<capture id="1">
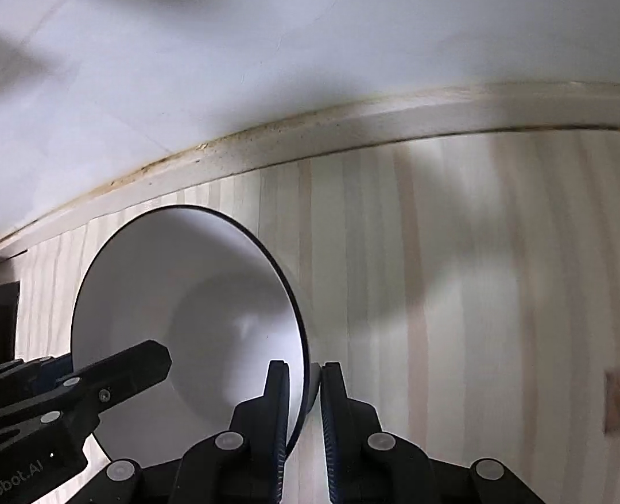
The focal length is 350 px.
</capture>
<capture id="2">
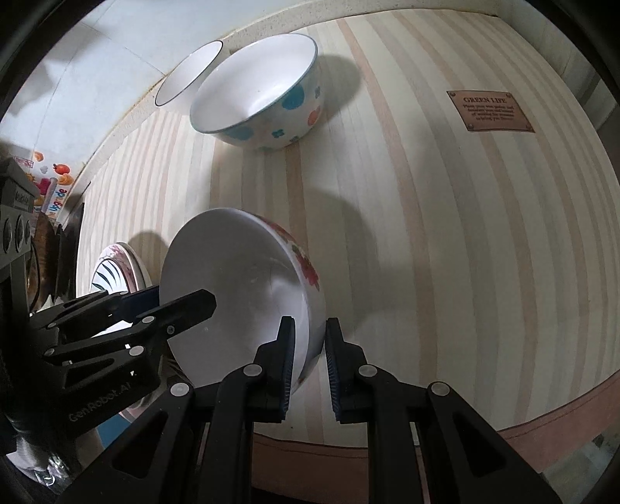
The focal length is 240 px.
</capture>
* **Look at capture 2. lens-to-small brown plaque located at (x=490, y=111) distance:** 13 cm
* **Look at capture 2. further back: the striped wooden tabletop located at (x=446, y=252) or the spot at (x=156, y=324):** the striped wooden tabletop located at (x=446, y=252)
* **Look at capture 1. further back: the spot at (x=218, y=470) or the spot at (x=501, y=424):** the spot at (x=501, y=424)
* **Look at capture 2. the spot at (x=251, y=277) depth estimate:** 18 cm
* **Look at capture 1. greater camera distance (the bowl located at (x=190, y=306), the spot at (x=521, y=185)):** the spot at (x=521, y=185)
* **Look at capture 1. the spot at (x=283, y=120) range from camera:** 28 cm
